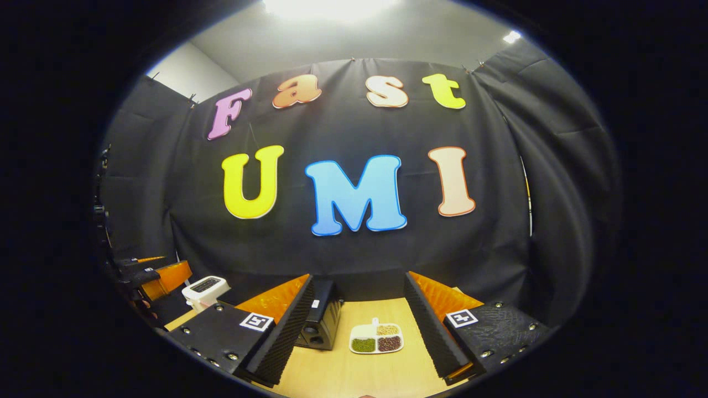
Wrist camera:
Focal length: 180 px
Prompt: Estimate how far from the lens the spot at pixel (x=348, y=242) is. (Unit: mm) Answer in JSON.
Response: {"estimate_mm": 601}

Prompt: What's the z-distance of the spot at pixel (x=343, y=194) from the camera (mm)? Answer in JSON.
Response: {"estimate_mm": 595}

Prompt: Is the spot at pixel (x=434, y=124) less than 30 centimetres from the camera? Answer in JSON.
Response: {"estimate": false}

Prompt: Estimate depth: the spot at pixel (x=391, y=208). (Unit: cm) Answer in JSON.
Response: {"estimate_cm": 58.8}

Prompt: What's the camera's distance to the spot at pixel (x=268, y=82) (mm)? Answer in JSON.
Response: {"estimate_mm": 619}

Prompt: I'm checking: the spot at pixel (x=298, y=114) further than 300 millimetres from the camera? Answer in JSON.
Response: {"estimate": true}

